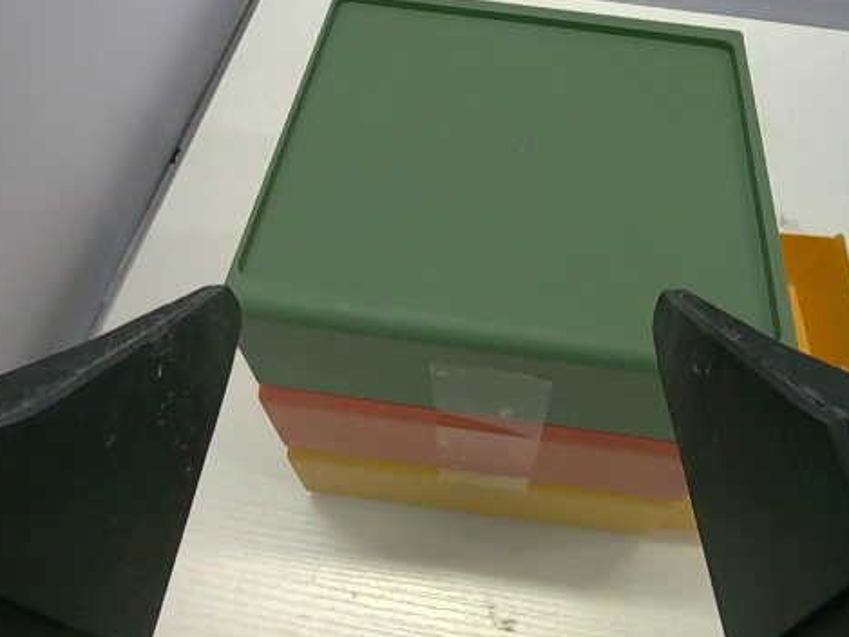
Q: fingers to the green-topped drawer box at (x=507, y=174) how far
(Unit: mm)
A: Straight-line range from the fingertips to the green-topped drawer box at (x=507, y=174): 136 mm.
